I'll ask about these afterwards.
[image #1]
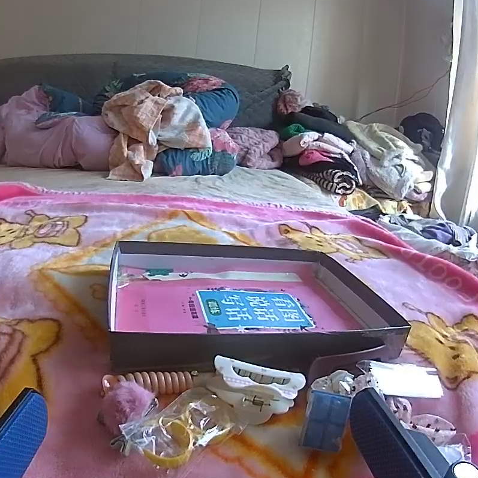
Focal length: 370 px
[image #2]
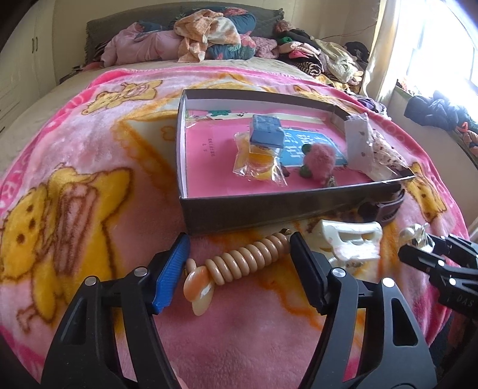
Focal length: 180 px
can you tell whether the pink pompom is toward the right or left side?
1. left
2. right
2
